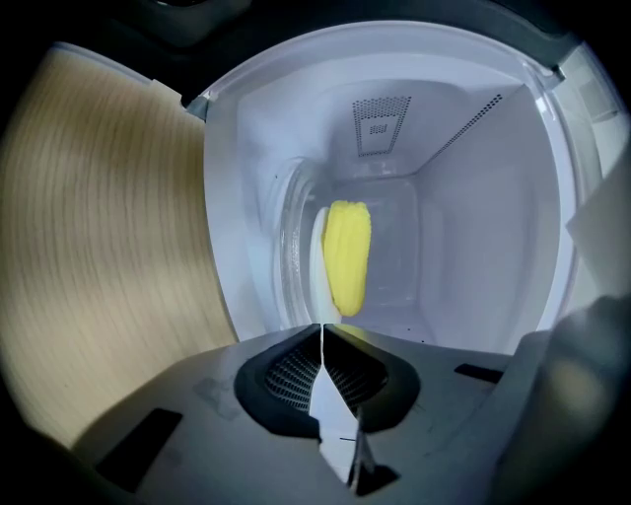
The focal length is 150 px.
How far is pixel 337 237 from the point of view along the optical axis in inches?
5.16

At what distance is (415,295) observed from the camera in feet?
0.920

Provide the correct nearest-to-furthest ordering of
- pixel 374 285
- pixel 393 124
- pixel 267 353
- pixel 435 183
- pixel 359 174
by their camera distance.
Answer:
pixel 267 353 < pixel 393 124 < pixel 435 183 < pixel 359 174 < pixel 374 285

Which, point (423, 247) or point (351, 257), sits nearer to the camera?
point (351, 257)

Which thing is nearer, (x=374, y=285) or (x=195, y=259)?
(x=195, y=259)

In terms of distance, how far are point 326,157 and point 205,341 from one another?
0.221 m

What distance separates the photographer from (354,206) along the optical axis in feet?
0.402

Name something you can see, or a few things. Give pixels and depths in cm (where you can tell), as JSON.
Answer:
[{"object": "glass turntable", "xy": [295, 247]}, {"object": "corn", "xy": [347, 257], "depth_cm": 14.1}]

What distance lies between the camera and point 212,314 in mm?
82

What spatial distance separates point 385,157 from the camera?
0.207m

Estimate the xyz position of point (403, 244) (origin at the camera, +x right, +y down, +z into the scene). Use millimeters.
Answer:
(168, -14, 269)

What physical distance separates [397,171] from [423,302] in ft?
0.838

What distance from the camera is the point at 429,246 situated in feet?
0.740

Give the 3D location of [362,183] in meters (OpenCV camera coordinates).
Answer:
(0.083, -0.126, 0.259)

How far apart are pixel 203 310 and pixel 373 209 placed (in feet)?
0.938

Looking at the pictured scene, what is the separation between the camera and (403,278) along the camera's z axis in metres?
0.281

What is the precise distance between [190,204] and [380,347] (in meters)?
0.134

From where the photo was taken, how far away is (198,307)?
74mm
